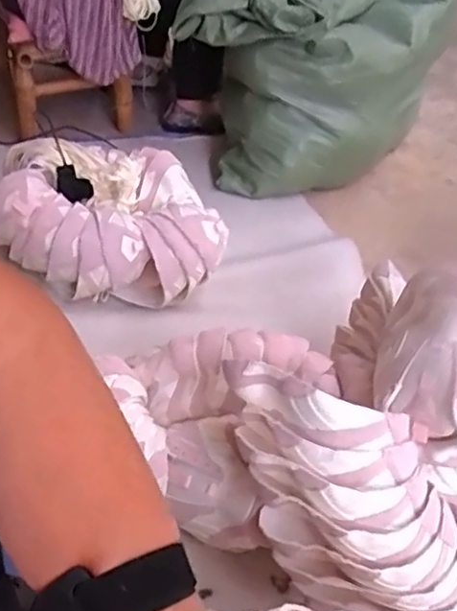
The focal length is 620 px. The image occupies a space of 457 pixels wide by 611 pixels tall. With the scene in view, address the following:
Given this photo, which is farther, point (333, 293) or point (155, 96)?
point (155, 96)

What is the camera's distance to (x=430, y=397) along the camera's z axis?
711 millimetres

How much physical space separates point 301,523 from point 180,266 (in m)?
0.508

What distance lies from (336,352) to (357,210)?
0.771m

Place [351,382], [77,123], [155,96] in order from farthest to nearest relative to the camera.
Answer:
[155,96] > [77,123] > [351,382]

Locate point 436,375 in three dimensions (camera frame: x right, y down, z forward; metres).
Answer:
(0.228, 0.077, 0.707)

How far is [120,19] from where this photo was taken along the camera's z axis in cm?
137.0

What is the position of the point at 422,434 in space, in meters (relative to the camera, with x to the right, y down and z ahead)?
(0.220, 0.148, 0.729)

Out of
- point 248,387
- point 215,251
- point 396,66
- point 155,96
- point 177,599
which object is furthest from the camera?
point 155,96

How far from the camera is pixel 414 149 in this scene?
1.750 m

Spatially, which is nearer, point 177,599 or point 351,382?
point 177,599

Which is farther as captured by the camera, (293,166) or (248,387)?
(293,166)

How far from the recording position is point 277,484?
2.194ft

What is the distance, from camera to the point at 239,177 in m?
1.450

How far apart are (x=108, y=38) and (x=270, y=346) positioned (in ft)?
2.959

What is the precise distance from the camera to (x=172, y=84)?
1825mm

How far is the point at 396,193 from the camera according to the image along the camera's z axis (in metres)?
1.651

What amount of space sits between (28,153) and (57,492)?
1050 millimetres

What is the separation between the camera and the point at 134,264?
42.04 inches

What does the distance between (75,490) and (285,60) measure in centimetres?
119.9

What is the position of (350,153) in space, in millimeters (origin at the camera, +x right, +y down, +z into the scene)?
(256, -324, 1359)

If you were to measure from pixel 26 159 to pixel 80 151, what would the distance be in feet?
0.348

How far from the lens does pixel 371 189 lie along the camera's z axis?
157.9 cm
